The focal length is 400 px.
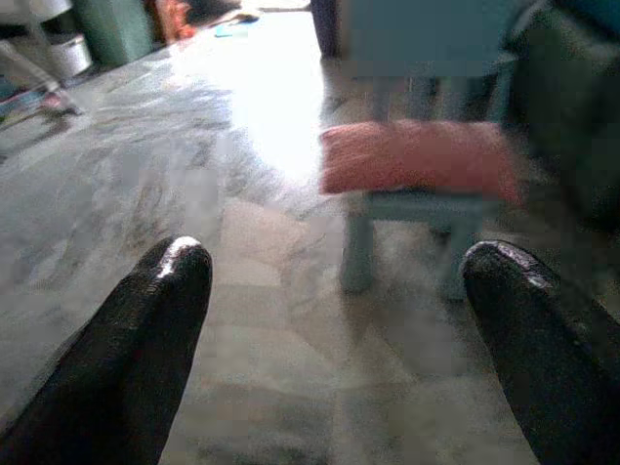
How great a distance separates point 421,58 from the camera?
3.182 feet

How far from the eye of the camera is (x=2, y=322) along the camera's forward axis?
111.3 centimetres

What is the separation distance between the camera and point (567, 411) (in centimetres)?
6.6

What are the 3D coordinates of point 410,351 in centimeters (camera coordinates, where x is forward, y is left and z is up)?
(97.2, -24.8, -29.2)

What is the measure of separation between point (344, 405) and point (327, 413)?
0.041 metres

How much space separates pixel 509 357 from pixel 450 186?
865 mm

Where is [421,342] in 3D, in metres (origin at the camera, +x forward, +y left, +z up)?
(0.988, -0.279, -0.275)

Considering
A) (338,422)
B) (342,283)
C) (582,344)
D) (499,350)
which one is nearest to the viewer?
(582,344)

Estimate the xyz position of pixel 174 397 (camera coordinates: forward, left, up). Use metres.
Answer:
(0.080, 0.027, -0.033)

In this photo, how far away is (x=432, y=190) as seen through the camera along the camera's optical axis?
91.8 cm

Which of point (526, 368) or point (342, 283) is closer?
point (526, 368)

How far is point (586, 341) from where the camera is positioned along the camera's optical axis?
0.064m

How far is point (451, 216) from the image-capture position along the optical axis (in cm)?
90.8

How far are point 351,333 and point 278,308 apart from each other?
8.37 inches

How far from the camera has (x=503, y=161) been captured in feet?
2.970

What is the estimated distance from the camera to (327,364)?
0.957 metres

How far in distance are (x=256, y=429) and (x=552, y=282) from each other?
0.907 meters

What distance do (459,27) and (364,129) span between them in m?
0.316

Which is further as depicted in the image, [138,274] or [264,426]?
[264,426]

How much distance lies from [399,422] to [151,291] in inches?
35.83

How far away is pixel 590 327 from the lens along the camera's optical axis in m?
0.067

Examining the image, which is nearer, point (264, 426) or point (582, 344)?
point (582, 344)

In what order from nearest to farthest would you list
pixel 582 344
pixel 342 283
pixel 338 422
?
1. pixel 582 344
2. pixel 338 422
3. pixel 342 283
